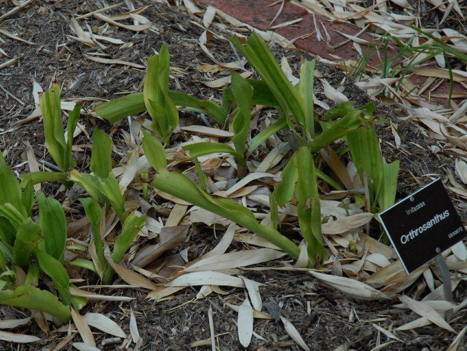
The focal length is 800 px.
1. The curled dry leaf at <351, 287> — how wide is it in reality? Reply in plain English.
21mm or so.
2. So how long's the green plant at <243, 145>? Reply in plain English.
Somewhere around 436mm.
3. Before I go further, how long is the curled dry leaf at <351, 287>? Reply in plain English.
Best guess, 110mm.
